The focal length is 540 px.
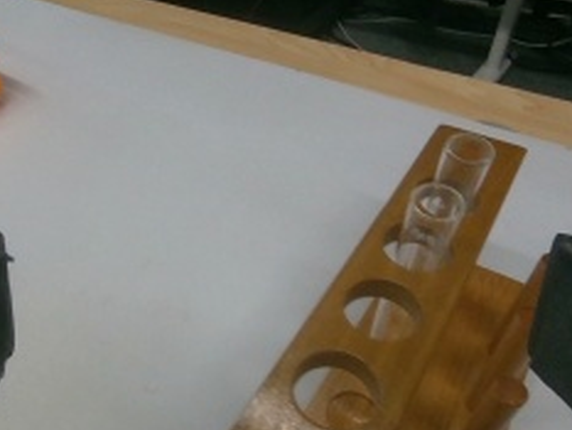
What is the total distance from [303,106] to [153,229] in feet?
0.522

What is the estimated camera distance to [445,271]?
173 mm

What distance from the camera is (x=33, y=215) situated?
0.306 metres

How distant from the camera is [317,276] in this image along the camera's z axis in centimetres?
28.1

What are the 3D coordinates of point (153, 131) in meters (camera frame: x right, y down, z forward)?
(-0.095, -0.060, 0.373)

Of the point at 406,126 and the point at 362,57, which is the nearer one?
the point at 406,126

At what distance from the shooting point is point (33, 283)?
268 mm

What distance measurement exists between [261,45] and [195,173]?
0.225 m

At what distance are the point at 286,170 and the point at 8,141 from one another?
7.86 inches

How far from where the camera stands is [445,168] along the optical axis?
18.3 cm

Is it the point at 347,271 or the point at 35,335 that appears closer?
the point at 347,271

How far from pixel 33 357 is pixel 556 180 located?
12.32 inches

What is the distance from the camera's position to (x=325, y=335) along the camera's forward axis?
0.152 m

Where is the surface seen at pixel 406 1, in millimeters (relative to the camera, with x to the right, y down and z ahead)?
(389, -705, 1835)

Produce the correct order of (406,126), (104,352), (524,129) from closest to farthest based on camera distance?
1. (104,352)
2. (406,126)
3. (524,129)

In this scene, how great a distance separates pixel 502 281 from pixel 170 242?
0.168 m

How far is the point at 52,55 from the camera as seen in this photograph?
1.499 ft

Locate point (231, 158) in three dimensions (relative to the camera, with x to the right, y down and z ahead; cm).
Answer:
(-3.7, -3.7, 35.3)

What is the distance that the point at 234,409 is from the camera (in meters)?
0.224

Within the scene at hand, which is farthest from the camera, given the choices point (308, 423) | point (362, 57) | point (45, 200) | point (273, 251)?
point (362, 57)

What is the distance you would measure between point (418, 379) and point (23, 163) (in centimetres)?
30.0

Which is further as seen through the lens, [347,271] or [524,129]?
[524,129]

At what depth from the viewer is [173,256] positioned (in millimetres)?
286
